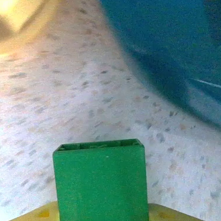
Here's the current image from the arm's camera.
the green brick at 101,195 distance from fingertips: 17 mm.
